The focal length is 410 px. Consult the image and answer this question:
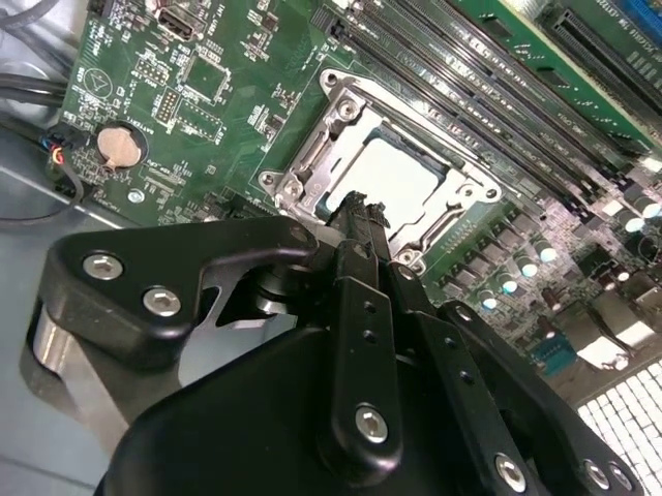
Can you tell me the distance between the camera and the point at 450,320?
4.45 inches

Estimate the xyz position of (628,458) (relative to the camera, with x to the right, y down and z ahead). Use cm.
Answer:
(14.6, 10.4, 19.8)

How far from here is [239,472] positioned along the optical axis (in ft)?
0.178

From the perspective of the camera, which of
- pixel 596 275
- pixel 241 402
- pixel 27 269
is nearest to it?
pixel 241 402

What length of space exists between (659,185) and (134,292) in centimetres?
22.9

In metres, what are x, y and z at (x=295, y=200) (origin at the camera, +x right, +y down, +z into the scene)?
(-0.016, -0.022, 0.202)

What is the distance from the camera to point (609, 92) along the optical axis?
0.170 metres

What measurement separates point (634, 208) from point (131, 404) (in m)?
0.228

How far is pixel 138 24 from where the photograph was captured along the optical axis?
0.542ft

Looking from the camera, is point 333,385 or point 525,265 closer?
point 333,385

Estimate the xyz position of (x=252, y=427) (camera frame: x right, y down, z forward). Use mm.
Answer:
(-11, 27, 61)

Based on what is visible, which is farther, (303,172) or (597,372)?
(597,372)

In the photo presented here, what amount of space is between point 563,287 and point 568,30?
0.137 m

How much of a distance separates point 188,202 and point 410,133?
11.5 centimetres

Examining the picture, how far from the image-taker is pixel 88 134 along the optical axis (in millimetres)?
192

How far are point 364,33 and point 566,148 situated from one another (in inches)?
4.08

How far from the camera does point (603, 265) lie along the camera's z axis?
0.207 m

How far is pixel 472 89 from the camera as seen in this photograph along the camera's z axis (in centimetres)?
17.1

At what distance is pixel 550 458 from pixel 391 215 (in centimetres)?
13.3

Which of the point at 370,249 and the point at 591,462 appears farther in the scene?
the point at 370,249

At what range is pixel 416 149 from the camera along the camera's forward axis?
18.6cm

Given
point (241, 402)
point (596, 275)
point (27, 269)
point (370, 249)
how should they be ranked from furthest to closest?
point (596, 275) > point (27, 269) > point (370, 249) > point (241, 402)

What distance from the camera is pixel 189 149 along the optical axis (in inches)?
7.65
